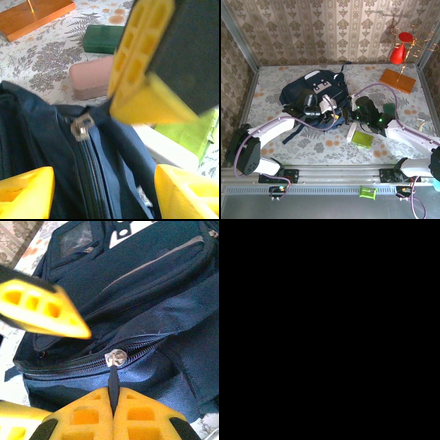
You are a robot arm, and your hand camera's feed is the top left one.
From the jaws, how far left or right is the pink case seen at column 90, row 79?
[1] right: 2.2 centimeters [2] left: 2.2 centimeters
[2] left: 2.2 centimeters

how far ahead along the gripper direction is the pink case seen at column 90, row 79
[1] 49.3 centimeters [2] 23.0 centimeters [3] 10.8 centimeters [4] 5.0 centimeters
[2] 23.0 centimeters

